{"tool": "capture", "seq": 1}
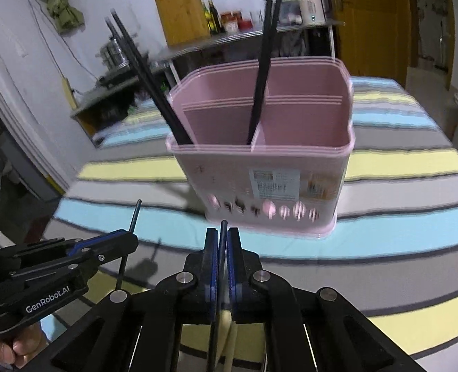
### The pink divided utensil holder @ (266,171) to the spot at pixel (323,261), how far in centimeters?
10.7

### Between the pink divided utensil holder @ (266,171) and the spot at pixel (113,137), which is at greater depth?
spot at pixel (113,137)

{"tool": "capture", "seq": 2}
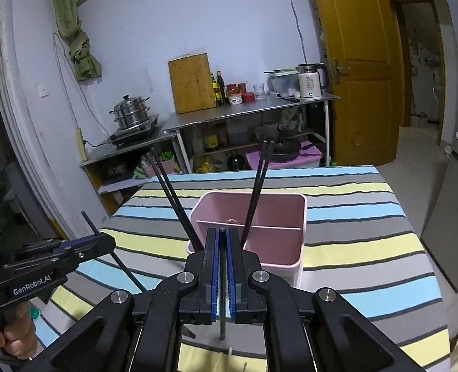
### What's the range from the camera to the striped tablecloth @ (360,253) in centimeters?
30.5

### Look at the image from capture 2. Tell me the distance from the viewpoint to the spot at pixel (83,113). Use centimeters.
130.3

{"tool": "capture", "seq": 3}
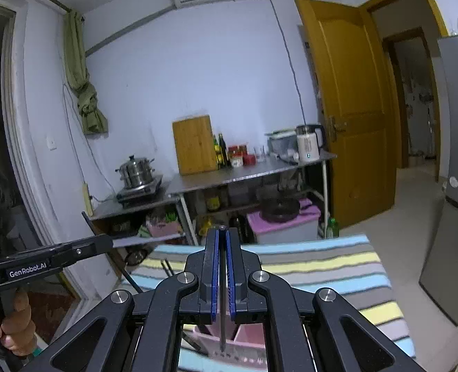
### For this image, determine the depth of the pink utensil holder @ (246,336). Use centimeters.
30.0

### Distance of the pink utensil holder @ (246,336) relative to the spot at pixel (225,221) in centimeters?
152.3

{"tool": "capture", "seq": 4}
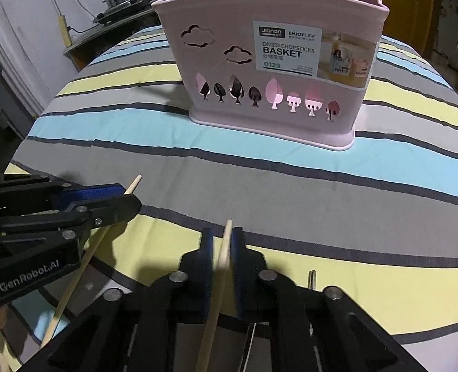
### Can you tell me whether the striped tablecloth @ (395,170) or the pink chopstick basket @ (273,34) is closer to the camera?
pink chopstick basket

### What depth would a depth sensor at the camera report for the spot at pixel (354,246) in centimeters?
10.9

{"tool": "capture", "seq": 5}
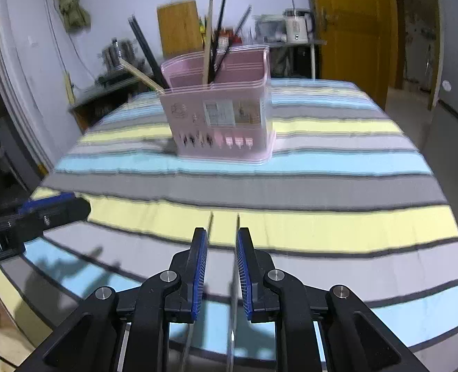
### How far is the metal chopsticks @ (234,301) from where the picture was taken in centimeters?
16.2

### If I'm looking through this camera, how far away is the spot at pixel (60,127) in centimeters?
104.3

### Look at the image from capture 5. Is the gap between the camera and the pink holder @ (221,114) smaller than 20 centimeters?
no

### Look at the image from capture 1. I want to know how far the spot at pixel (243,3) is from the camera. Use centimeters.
110.5

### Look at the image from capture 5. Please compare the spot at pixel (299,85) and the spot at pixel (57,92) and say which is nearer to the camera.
spot at pixel (299,85)

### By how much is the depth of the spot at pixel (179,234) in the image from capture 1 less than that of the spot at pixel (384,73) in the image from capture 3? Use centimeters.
106.5

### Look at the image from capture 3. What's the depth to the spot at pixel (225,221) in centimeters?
182.1

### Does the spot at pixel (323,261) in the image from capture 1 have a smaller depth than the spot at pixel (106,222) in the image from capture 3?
yes

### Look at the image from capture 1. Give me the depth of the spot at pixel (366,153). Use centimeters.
24.4

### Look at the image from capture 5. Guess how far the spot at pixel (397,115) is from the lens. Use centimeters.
165.7

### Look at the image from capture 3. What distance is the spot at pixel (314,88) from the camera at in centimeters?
164.9

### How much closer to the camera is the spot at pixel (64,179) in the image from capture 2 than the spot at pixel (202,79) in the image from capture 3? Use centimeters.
50.4

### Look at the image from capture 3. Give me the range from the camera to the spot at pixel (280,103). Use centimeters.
166.6

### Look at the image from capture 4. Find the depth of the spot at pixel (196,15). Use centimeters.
9.7

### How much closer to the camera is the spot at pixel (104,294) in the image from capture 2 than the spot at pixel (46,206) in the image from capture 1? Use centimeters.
120.6

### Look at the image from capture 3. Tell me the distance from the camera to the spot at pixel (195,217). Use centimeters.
165.4

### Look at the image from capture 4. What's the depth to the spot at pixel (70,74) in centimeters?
92.8

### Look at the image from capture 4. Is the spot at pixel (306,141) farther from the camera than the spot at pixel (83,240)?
yes

